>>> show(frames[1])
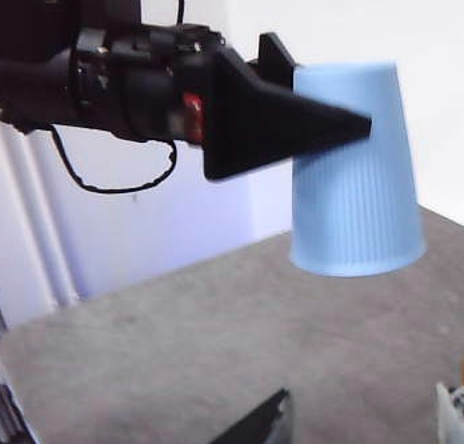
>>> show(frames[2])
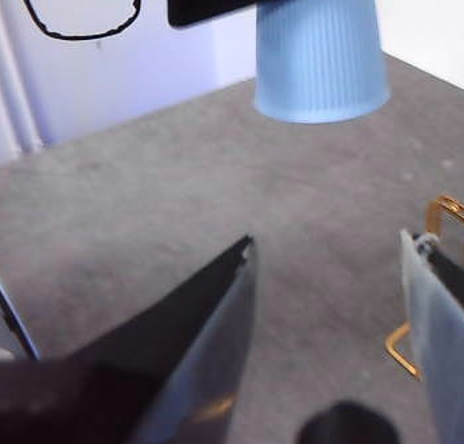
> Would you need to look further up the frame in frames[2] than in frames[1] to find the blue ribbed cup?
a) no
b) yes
b
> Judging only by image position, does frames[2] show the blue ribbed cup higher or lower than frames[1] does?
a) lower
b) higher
b
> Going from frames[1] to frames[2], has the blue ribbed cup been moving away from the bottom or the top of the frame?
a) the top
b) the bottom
b
